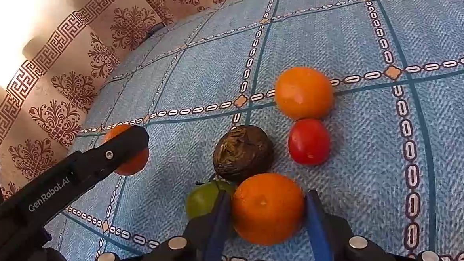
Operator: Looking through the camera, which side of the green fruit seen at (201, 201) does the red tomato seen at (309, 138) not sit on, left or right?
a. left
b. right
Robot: a. left
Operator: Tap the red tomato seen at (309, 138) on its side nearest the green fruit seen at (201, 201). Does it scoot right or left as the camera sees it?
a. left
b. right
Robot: b. right
